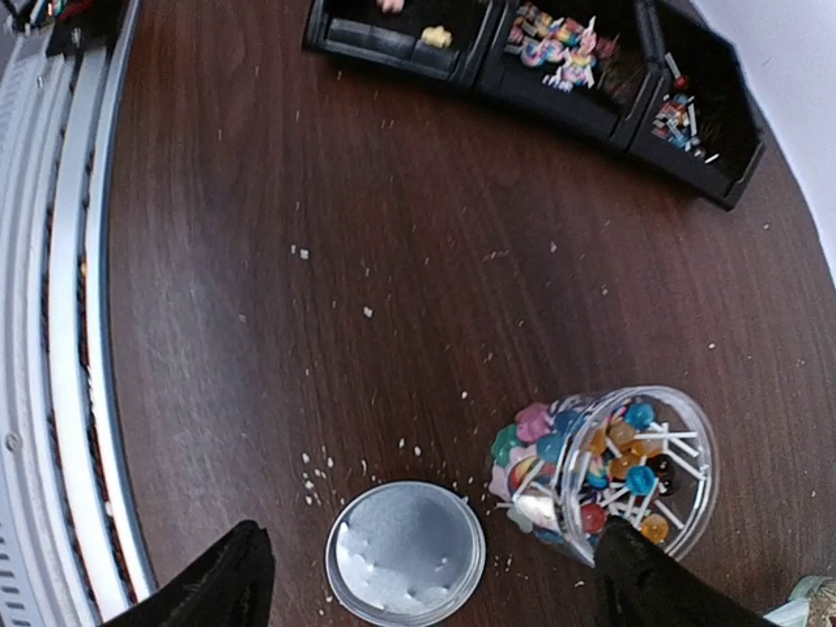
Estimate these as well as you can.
1. Please check if the fingers are aligned to the lid seen at column 405, row 551 within 5 cm. Reply YES or NO.
NO
2. What's the distance to the jar seen at column 581, row 460 from the camera position?
16.9 cm
3. I need to center on the jar seen at column 581, row 460. Shift left or right?
right
4. Move the end effector until it points at the black tray seen at column 349, row 29 — how far in each direction, sideways and vertical?
left 5.2 cm; up 15.7 cm
